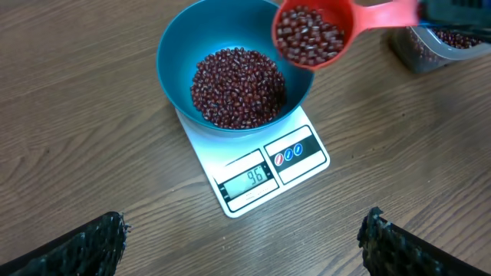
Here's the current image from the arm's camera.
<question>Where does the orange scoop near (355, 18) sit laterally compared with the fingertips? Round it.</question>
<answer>It's 8 cm right.</answer>
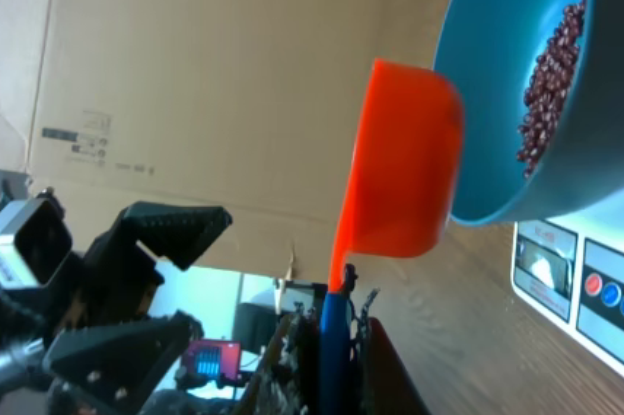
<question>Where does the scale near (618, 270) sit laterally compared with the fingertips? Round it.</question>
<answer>It's 14 cm right.</answer>
